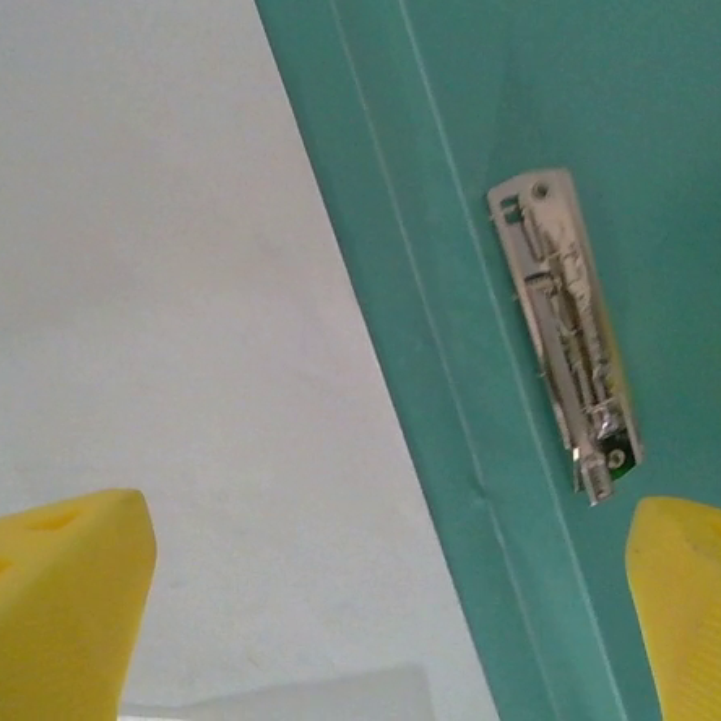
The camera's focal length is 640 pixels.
fingertips to the sheet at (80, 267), full move in tool frame pls
Measure in centimetres. -> left: 8, up: 1, forward: 7
Which side of the fingers is the metal clip on, and how far over in centimetres? -> right: 5
Given the gripper's current pointing direction, how far ahead of the fingertips is the folder in centimetres? -> 16
